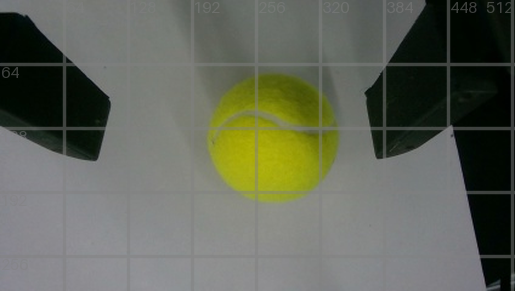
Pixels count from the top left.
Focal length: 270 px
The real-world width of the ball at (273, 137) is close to 61mm.
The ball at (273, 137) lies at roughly 108mm from the camera.
